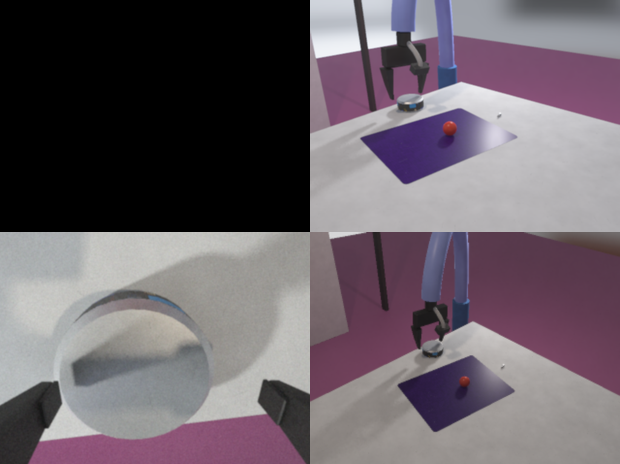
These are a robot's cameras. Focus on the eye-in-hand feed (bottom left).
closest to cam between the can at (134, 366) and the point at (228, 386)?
can at (134, 366)

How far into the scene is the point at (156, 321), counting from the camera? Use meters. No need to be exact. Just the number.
0.10

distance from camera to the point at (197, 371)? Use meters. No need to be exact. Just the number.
0.11

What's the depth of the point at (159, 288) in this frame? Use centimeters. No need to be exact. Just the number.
13

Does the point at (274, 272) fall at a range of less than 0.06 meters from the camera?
no

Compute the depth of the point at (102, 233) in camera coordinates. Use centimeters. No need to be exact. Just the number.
11

